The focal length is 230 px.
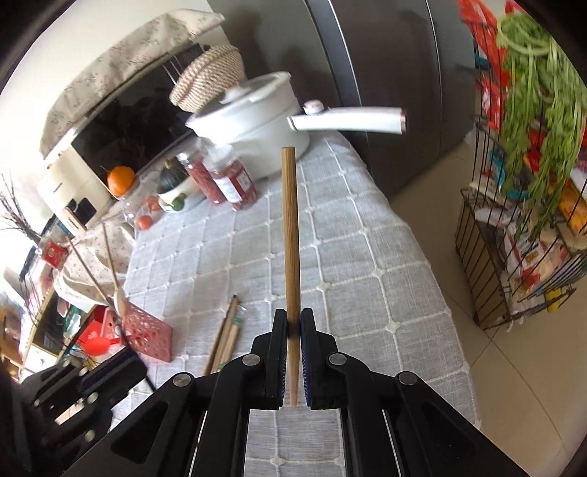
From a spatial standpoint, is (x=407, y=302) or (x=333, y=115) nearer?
(x=407, y=302)

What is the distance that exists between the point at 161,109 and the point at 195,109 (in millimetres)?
205

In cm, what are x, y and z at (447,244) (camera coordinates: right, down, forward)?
(44.2, -4.0, 55.1)

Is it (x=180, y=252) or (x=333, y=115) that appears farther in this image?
(x=180, y=252)

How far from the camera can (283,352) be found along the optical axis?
0.086 m

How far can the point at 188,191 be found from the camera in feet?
1.439

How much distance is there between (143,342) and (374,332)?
304 mm

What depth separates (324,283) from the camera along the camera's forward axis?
0.924 feet

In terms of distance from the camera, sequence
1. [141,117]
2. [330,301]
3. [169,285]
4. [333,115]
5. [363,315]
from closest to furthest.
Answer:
1. [363,315]
2. [330,301]
3. [333,115]
4. [169,285]
5. [141,117]

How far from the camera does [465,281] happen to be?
18.78 inches

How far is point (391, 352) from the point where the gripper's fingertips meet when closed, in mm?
141

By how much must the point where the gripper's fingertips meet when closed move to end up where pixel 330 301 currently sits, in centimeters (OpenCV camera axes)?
(4.1, 1.5, 13.7)

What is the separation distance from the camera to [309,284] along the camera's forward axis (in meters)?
0.288

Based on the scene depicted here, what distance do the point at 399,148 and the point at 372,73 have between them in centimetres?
25.2

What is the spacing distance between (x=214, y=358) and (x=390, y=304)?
232 millimetres

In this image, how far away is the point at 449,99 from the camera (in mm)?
518

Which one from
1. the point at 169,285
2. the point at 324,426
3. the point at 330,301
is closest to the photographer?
the point at 324,426

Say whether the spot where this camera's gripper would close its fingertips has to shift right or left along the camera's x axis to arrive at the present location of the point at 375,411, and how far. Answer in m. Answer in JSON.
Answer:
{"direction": "right", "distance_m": 0.023}

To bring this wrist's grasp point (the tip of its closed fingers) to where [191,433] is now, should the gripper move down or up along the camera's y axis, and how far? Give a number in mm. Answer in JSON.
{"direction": "down", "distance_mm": 20}

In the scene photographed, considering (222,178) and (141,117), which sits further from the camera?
(141,117)

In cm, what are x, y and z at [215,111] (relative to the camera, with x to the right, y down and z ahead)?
(-14.0, -25.7, 31.8)

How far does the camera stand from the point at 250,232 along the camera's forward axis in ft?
1.240

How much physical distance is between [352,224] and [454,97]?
78.8 centimetres

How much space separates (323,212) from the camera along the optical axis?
1.136 ft

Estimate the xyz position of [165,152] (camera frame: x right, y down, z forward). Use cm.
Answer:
(-37.7, -30.6, 52.6)

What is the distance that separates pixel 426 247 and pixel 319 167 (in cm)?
39.3

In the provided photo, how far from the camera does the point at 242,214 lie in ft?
1.348
